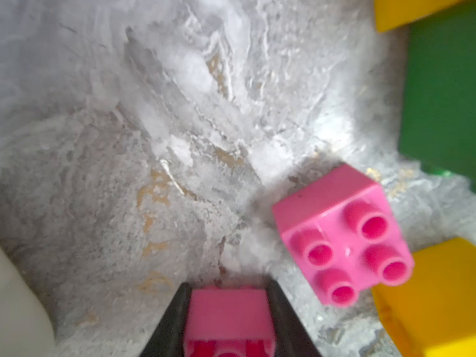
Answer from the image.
Q: Ignore everything else; how wide is the pink lego @ 337,227 in m?
A: 0.031 m
Q: So how far is the pink lego @ 337,227 from the yellow brick @ 465,308 in m?
A: 0.049 m
